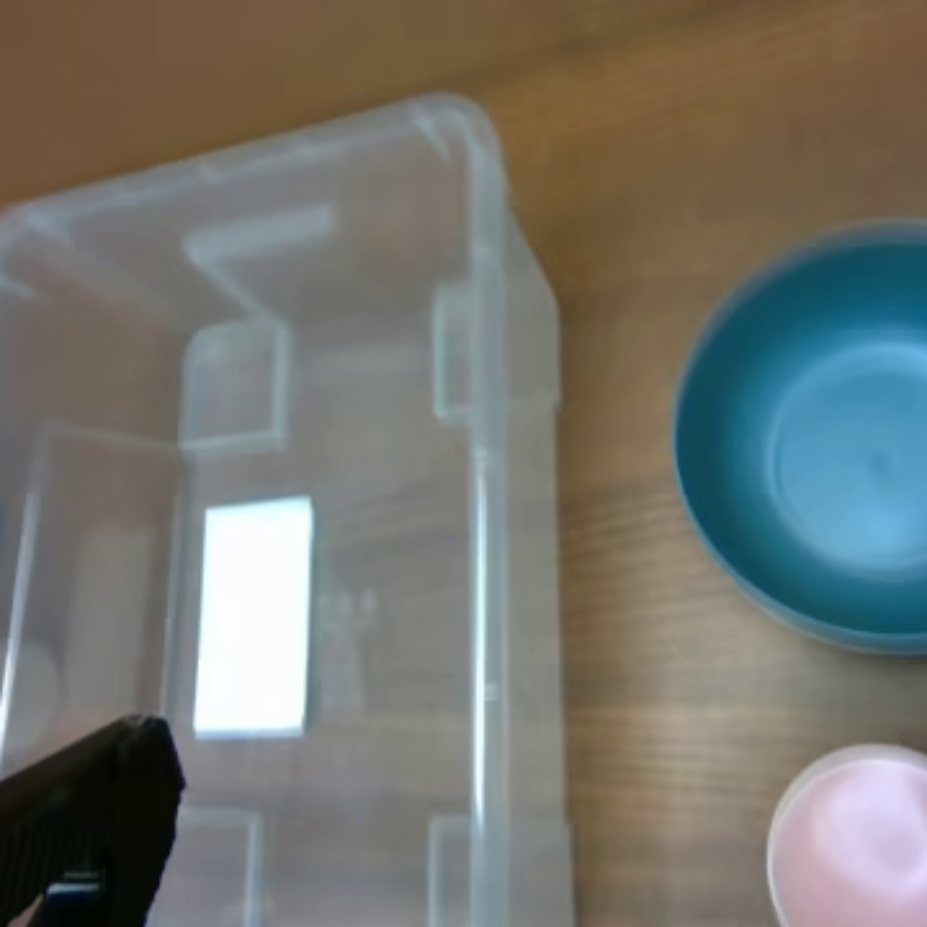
[INFO] the blue bowl near [905, 439] observed depth: 14.9 inches.
[INFO] lateral move to align with the blue bowl near [905, 439]: Right: 6.1 inches.
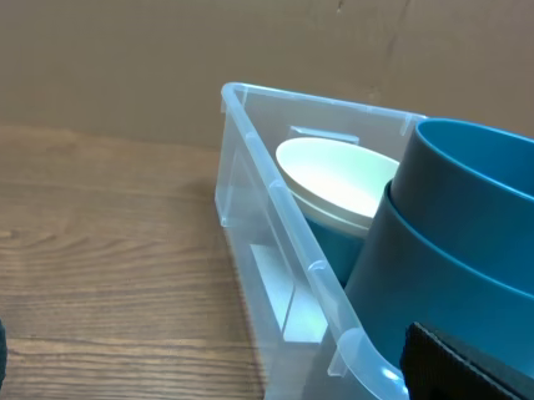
[INFO] the light blue cup near [412, 284] observed depth: 6.5 inches.
[INFO] lateral move to align with the container near [307, 320]: Right: 2.2 inches.
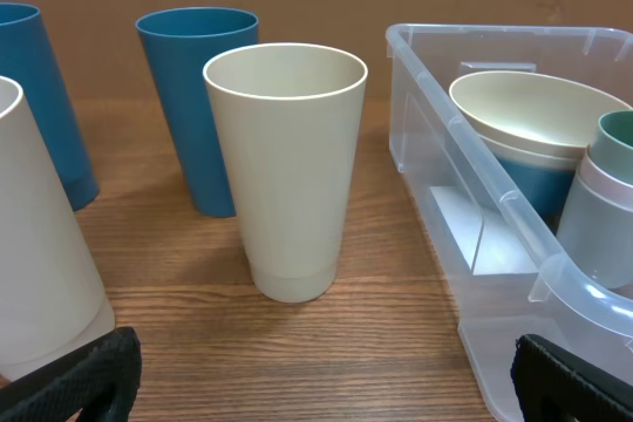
[INFO] the container near [631, 327] observed depth: 5.1 inches.
[INFO] lateral move to align with the dark blue cup near [183, 24]: Left: 4.7 inches.
